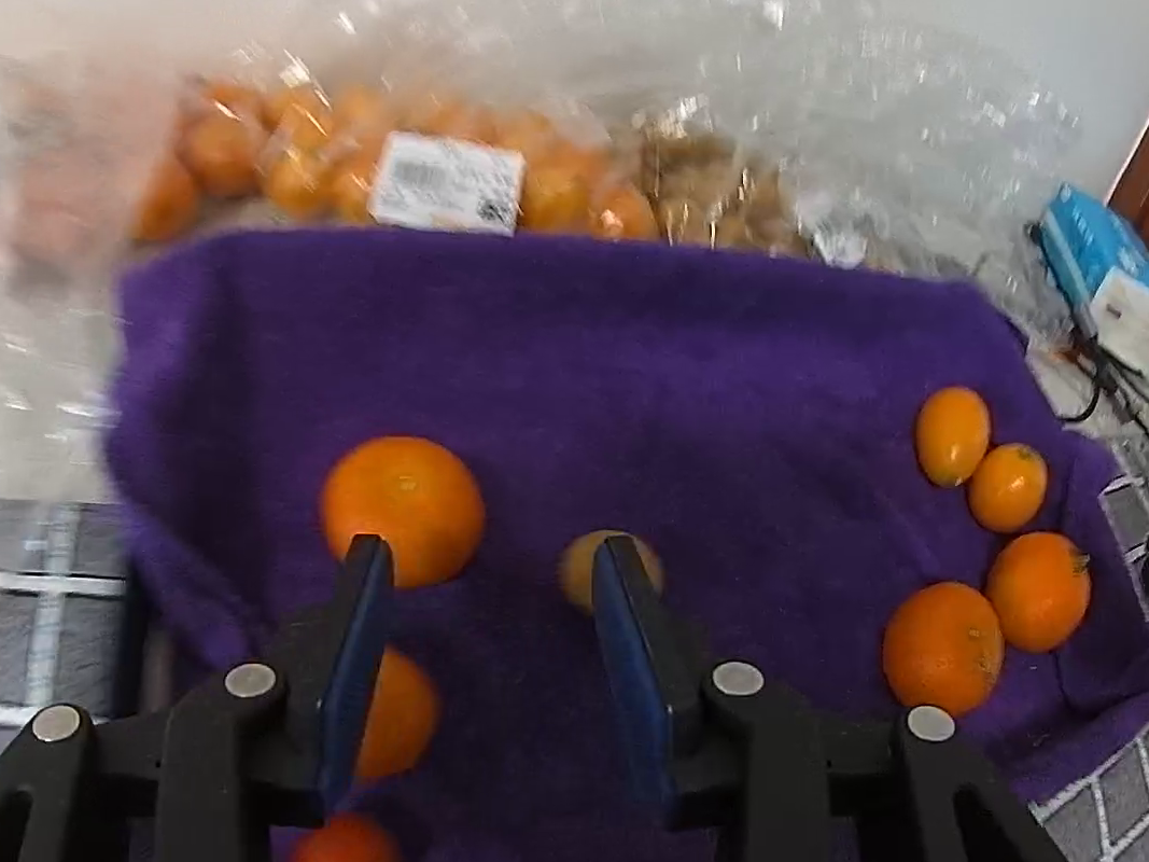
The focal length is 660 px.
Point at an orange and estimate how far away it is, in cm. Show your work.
Pixel: (404, 491)
Edge pixels: (331, 473), (478, 545)
Span in the image = √((478 - 331)² + (545 - 473)²) = 164 px
True span ≈ 4.0 cm
Distance from the camera = focal length × true span / span in the image = 660 × 4.0 / 164 = 16.1 cm
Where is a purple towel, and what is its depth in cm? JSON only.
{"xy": [727, 408], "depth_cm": 22.2}
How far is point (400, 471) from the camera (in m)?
0.156
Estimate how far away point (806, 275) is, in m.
0.234
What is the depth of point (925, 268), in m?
0.286
